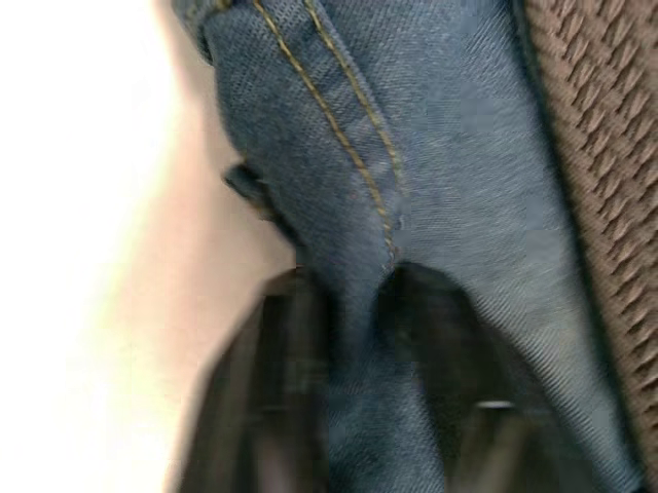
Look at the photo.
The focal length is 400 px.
Is the spot at pixel (252,23) or the spot at pixel (53,437) the nearer one?
The spot at pixel (252,23)
Please determine how far apart the spot at pixel (343,270) and the spot at pixel (399,191) are.
About 2 centimeters
distance from camera to the spot at pixel (399,191)?
About 9 centimeters
Does the camera see the spot at pixel (257,38) from a shorter distance than the spot at pixel (17,27)? Yes or no?
Yes
What's the distance between the spot at pixel (17,27) and the spot at pixel (252,23)?
About 8 centimeters
